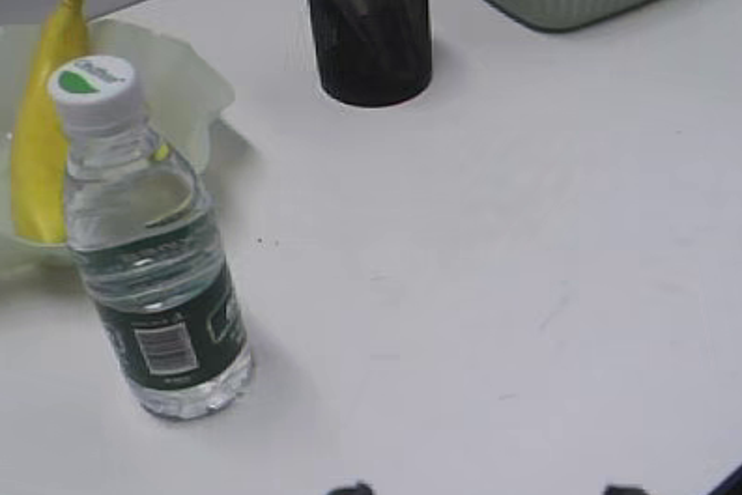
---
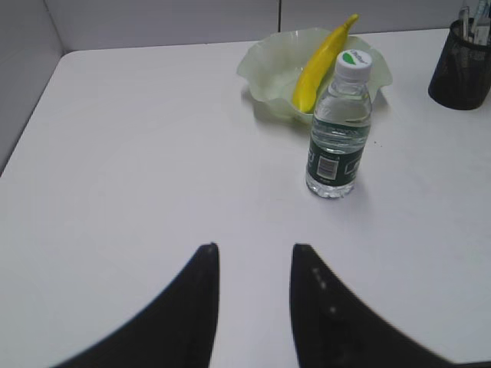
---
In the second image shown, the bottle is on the right.
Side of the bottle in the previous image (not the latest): left.
